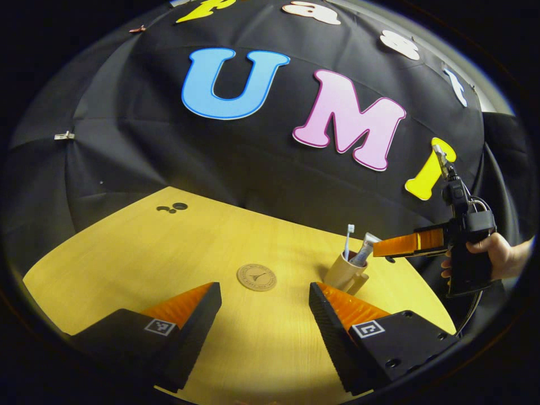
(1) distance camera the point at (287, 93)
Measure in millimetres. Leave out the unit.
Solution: 448
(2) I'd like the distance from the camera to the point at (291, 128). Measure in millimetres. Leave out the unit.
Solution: 504
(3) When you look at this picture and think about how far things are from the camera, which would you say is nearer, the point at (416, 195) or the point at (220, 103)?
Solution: point at (220, 103)
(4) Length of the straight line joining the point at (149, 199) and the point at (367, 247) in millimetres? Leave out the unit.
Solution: 662
